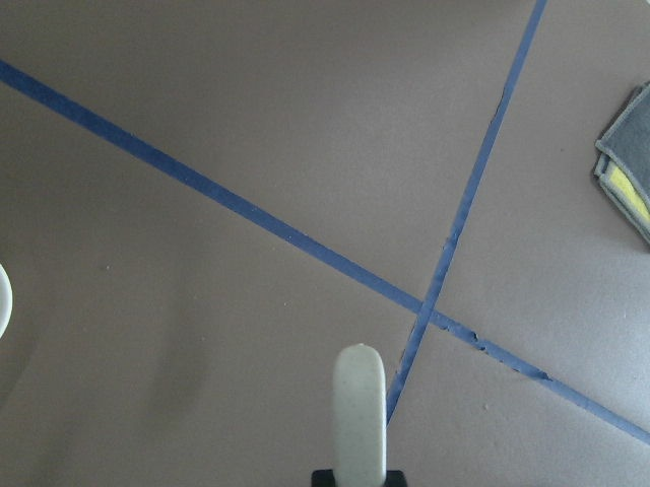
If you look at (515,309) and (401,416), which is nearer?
(401,416)

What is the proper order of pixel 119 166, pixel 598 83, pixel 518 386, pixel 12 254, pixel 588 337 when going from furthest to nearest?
pixel 598 83, pixel 588 337, pixel 518 386, pixel 119 166, pixel 12 254

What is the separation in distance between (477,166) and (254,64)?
0.601 ft

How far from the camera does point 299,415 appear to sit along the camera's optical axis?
290mm

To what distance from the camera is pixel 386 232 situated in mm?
325

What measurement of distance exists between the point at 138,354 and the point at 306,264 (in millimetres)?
110

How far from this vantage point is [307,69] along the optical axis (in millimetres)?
308

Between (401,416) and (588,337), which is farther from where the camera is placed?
(588,337)

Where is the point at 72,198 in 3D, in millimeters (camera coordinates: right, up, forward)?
(-132, 25, 246)

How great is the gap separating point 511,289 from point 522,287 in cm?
1.2

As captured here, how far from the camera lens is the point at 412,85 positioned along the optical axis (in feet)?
1.122

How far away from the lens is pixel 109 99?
25.7 centimetres

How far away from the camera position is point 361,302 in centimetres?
31.3

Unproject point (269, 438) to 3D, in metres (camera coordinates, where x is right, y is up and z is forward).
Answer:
(-0.033, -0.115, 0.282)

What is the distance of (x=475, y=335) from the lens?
1.155 ft

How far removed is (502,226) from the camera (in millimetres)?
370

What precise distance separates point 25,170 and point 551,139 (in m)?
0.383

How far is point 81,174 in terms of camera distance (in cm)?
24.9

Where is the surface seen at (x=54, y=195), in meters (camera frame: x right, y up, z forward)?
(-0.140, 0.026, 0.243)

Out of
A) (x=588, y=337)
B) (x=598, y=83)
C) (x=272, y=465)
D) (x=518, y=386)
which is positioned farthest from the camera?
(x=598, y=83)

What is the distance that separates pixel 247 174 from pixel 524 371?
26.2 cm

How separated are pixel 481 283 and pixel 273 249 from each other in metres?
0.167

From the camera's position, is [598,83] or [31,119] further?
[598,83]
